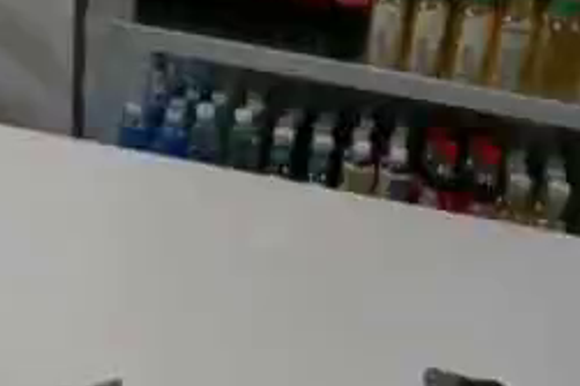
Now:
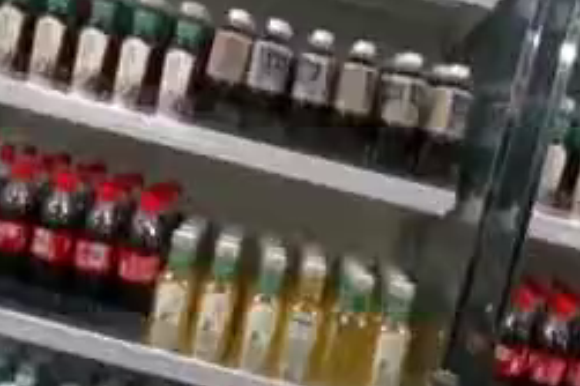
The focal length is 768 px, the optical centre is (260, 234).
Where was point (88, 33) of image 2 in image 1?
out of view
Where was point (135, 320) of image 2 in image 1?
[354, 42]
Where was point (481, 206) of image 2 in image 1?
out of view
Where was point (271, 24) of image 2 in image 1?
out of view
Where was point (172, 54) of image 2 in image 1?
out of view
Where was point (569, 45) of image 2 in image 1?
out of view
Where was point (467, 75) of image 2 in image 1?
out of view
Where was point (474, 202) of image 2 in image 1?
out of view
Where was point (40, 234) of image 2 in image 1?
out of view
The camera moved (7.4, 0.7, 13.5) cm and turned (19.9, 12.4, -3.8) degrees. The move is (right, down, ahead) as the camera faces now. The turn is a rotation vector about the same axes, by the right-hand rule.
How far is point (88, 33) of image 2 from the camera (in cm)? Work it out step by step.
In image 1: out of view, so can't triangulate
Depth ~ 122.2 cm
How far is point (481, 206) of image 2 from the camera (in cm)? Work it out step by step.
In image 1: out of view, so can't triangulate
Depth ~ 111.7 cm
